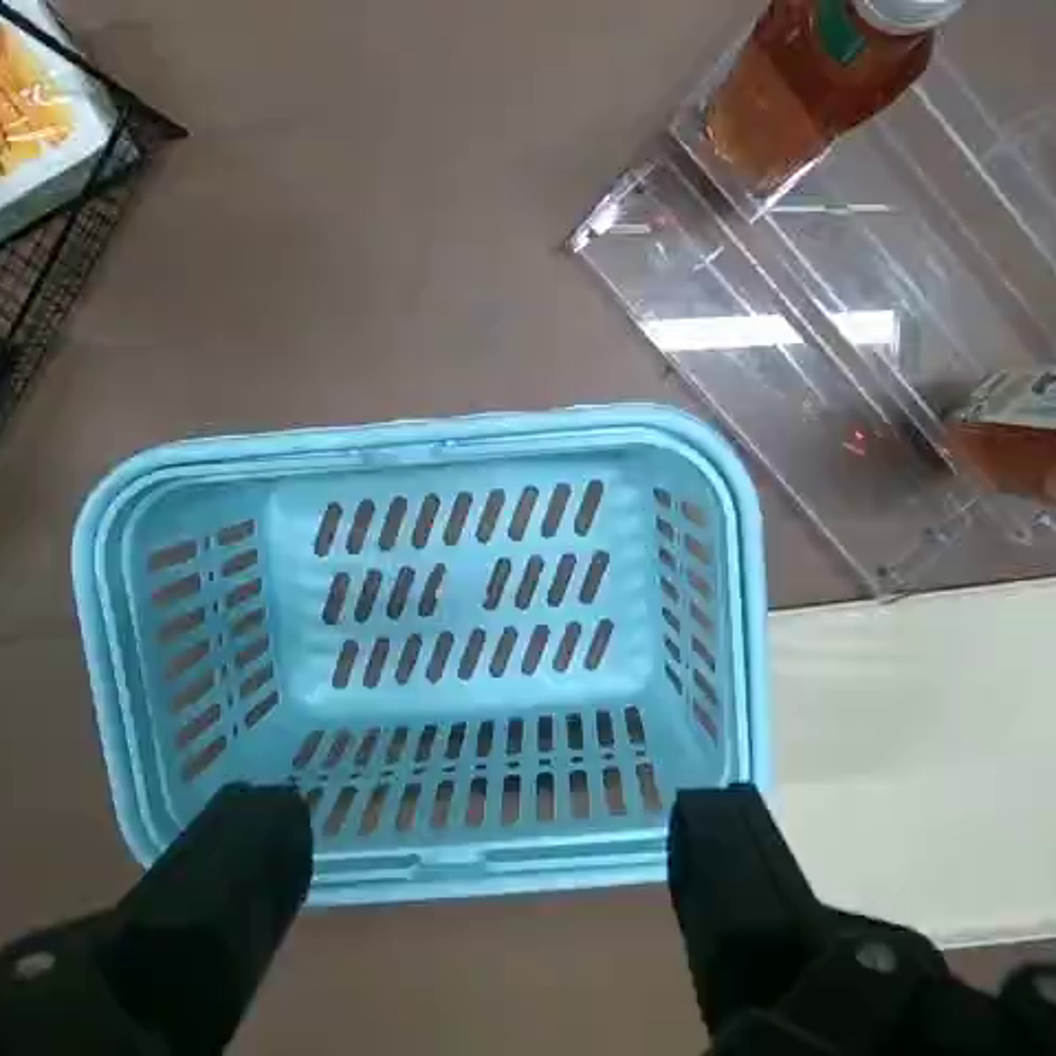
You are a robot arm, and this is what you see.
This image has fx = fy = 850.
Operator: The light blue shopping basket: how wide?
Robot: From the image, the width of the light blue shopping basket is estimated at 32.3 centimetres.
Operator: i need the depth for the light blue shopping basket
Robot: The depth of the light blue shopping basket is 39.6 centimetres.
